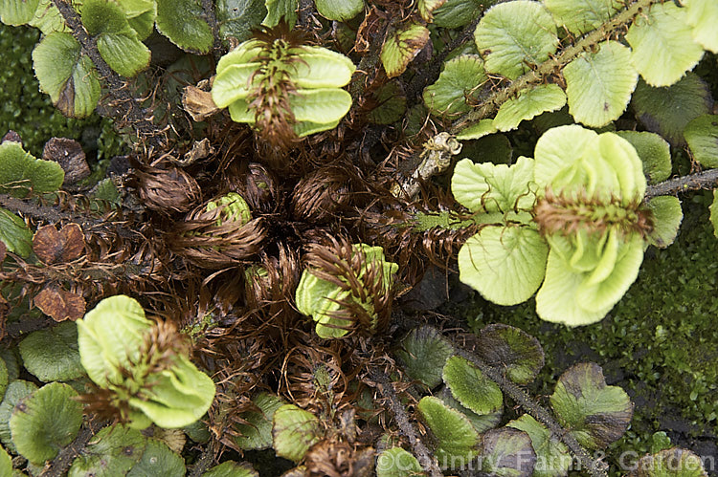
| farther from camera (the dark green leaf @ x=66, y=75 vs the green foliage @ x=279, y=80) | The dark green leaf. |
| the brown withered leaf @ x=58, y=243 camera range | 6.9 in. |
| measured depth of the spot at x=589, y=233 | 5.9 in. |
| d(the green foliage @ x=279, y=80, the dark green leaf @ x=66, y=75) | 2.1 in. |
